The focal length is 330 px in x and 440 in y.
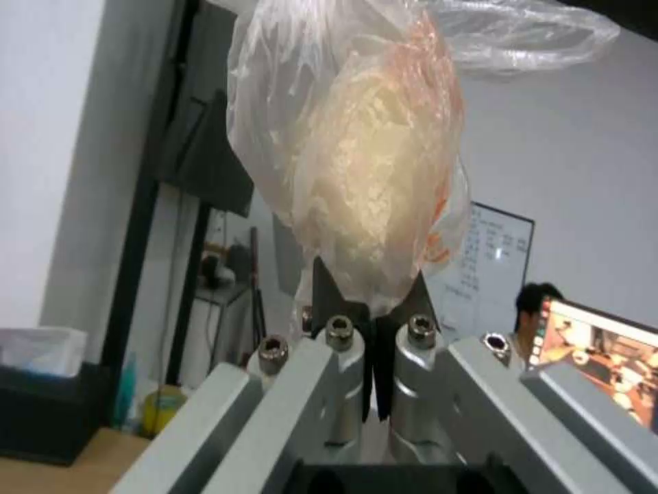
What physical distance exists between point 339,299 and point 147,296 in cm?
128.7

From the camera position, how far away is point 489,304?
2.840 metres

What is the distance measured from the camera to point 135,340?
1201 millimetres

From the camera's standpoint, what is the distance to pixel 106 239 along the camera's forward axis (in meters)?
0.849

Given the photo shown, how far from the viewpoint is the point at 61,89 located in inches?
26.48

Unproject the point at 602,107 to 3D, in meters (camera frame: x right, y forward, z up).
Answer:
(2.109, 2.595, 0.833)

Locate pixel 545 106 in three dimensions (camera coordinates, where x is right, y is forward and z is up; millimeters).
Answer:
(1679, 2610, 846)

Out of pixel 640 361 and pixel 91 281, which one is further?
pixel 640 361

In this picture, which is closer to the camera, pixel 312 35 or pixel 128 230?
pixel 312 35

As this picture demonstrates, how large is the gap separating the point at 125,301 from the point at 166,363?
65.3 centimetres

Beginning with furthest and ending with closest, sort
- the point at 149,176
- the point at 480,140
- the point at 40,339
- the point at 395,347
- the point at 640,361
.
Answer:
the point at 480,140 → the point at 640,361 → the point at 149,176 → the point at 40,339 → the point at 395,347

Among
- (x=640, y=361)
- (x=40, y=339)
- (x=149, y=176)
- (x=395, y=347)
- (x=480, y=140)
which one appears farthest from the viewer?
(x=480, y=140)

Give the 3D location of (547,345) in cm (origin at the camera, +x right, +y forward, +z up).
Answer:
(75.7, 116.9, -24.8)

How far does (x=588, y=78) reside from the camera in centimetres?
264.3

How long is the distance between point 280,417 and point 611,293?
11.242ft

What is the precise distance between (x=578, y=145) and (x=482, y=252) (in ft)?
3.071

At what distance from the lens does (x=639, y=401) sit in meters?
1.009

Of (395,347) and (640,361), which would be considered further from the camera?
(640,361)

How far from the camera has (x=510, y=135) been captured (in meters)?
2.675

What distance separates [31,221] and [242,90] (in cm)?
79.7

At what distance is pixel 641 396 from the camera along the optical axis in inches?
39.72

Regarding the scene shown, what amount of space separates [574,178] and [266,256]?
99.42 inches

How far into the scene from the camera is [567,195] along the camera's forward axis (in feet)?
8.639
